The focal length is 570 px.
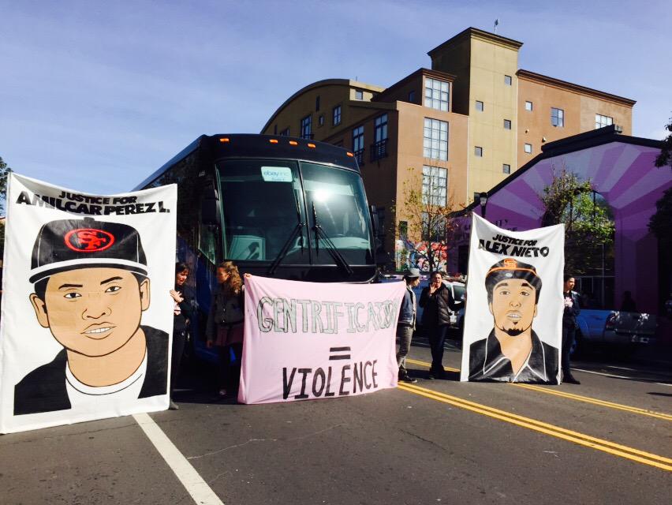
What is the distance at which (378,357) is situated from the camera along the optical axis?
8.37m

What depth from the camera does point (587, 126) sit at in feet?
141

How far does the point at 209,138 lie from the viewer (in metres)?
9.23

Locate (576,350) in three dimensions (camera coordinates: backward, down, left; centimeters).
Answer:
(-1473, 254, -624)

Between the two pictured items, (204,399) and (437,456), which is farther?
(204,399)

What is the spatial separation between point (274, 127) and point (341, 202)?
4962cm

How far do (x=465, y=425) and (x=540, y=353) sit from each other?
147 inches

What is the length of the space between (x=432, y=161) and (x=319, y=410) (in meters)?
31.0

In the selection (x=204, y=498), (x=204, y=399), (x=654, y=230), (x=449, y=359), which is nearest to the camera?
(x=204, y=498)

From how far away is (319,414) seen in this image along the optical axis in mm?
6793

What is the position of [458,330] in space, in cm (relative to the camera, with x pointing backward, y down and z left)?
(-1791, 245, -386)

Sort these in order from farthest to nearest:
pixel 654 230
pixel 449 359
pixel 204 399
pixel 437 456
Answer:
pixel 654 230 → pixel 449 359 → pixel 204 399 → pixel 437 456

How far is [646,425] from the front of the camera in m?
6.75

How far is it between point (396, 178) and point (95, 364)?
99.1 ft

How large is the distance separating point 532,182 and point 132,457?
25157 millimetres

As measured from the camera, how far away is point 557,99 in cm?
4181

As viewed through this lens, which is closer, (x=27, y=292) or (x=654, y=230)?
(x=27, y=292)

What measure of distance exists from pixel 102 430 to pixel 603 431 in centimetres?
546

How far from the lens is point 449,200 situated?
3369cm

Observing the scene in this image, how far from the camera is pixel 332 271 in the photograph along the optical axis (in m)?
8.62

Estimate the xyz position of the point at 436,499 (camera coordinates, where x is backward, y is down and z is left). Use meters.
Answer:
(-4.28, 1.85, -0.76)

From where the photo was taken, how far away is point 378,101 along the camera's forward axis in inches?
1646

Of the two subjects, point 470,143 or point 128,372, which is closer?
point 128,372
